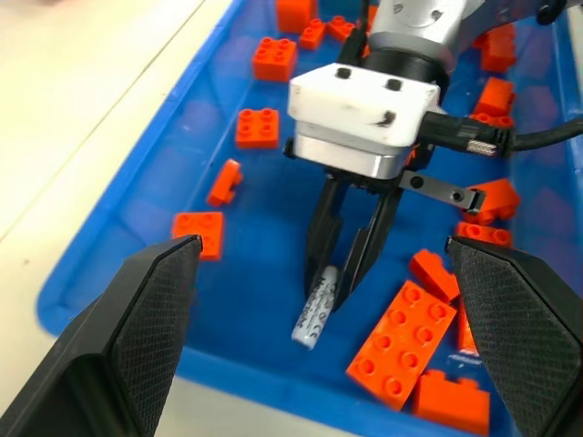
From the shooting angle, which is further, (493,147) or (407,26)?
(407,26)

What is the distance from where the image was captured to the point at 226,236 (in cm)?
23.2

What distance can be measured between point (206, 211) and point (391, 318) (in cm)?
13.5

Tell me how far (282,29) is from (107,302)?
34.0cm

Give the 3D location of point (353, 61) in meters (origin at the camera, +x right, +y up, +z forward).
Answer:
(0.033, 0.083, 0.185)

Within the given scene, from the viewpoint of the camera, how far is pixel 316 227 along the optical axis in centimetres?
19.6

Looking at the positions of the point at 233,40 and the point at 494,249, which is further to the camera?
the point at 233,40

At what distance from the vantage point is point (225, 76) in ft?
0.87

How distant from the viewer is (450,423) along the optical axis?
0.16 meters

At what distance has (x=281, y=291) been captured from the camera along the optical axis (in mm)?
209

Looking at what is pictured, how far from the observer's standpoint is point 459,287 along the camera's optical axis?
0.09 meters

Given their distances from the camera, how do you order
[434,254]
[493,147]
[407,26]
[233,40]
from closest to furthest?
1. [493,147]
2. [407,26]
3. [434,254]
4. [233,40]

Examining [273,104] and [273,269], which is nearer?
[273,269]

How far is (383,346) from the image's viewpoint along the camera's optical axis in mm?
177

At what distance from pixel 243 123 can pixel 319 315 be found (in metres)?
0.16

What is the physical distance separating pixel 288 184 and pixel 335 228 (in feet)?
0.22

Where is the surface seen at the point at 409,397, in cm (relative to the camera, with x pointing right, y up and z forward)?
(5.7, -8.5, 16.9)

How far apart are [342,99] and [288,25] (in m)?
0.26

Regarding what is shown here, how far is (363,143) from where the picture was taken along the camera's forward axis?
0.13 metres

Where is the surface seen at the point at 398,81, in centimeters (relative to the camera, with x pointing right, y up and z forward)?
(3.8, 4.9, 12.5)

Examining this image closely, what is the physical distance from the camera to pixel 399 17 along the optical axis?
0.16 m

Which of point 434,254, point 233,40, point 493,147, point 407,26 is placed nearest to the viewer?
point 493,147

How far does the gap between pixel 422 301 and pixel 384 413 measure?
0.07 meters
